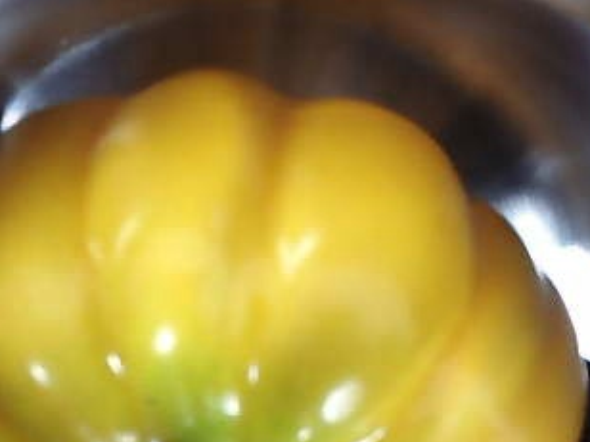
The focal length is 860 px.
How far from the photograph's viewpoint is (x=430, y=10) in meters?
0.117

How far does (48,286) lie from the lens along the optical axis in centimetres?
8.0

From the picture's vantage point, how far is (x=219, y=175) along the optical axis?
81 mm

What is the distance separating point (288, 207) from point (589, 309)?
0.074 m

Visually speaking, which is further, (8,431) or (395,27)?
(395,27)

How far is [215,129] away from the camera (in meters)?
0.083

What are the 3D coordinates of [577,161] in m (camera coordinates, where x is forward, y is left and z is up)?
(0.129, -0.041, 0.009)

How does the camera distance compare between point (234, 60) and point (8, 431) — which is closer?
point (8, 431)

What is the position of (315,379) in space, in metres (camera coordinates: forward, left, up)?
(0.077, -0.002, -0.014)

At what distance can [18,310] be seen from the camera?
0.079 metres

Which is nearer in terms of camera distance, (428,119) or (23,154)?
(23,154)

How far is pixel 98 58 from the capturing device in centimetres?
12.7

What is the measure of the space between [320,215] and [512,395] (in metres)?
0.024

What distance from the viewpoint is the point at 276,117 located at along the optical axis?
0.086 meters

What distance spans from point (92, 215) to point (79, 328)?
11 millimetres

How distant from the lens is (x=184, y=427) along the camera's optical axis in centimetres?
7.6

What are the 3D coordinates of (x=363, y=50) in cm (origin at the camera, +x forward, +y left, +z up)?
(13.1, -1.0, 2.6)

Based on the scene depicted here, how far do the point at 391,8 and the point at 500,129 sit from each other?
2.7 centimetres

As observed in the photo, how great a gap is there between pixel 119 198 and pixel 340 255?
2.1 cm

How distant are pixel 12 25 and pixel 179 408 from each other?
58 millimetres

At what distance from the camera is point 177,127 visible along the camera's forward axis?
0.083 meters
